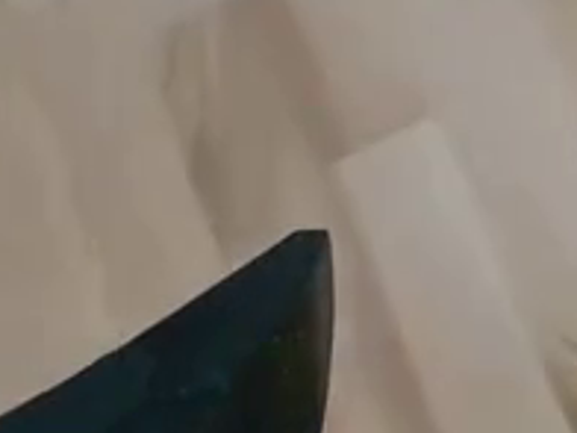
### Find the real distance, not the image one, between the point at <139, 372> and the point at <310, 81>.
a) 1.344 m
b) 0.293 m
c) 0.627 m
b

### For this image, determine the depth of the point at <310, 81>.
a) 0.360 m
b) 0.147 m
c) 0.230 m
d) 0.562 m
a

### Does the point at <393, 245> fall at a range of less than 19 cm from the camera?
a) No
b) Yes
a

